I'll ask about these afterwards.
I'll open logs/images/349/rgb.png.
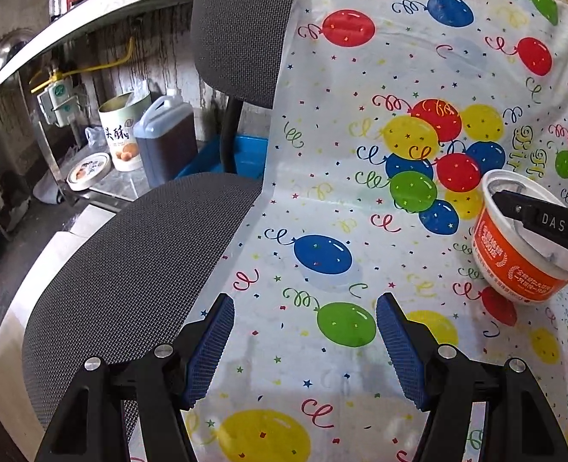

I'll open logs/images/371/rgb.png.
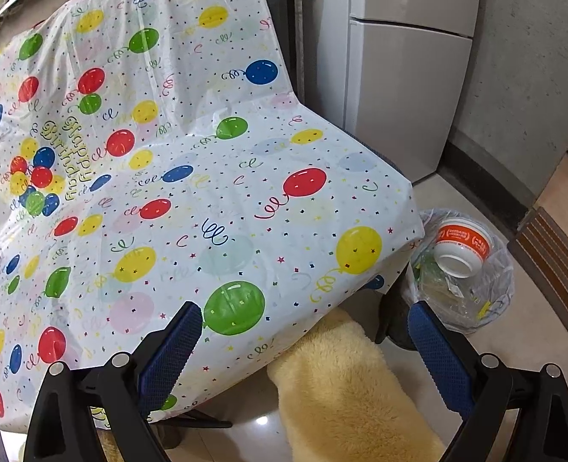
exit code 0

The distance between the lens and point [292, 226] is 25.0 centimetres.
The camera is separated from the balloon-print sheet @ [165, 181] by 32.9 centimetres.
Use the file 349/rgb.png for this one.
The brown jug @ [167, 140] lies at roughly 66.3 centimetres from the camera.
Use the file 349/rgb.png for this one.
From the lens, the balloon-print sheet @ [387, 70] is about 19.4 centimetres away.
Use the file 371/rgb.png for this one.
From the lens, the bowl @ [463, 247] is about 42.7 centimetres away.
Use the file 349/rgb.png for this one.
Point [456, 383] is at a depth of 5.3 centimetres.
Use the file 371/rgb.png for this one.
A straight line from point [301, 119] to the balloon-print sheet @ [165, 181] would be 22.5 centimetres long.
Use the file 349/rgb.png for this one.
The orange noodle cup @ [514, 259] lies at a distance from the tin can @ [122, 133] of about 104.9 centimetres.
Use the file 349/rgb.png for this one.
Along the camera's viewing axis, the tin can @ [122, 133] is 76.4 centimetres out.
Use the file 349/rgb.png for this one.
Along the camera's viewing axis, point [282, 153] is 26.3 centimetres out.
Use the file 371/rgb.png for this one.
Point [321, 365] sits 23.6 centimetres from the camera.
